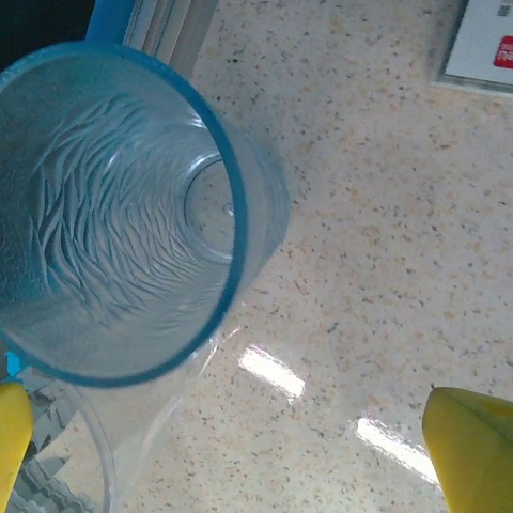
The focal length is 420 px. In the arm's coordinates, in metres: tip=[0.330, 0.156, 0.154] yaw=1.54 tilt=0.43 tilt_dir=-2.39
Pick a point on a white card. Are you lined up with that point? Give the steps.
White card: at (508, 48)
Where the gripper would land: (306, 275)
Gap right in the image ≈ 0.080 m
Gap up in the image ≈ 0.105 m
Image right, in the arm's axes = (cos(yaw), sin(yaw)) = (cos(1.54), sin(1.54)) = (0.031, 1.000)
Image up, in the arm's axes = (-sin(yaw), cos(yaw)) = (-1.000, 0.031)
Move = gap right * image right + gap up * image up = 0.080 * (0.031, 1.000) + 0.105 * (-1.000, 0.031) = (-0.103, 0.083) m
New position = tip + move = (0.330, 0.156) + (-0.103, 0.083) = (0.227, 0.239) m
Length of the move = sqrt((-0.103)^2 + 0.083^2) = 0.132 m
Lined up (within 0.02 m)? 0.132 >= 0.02, so no
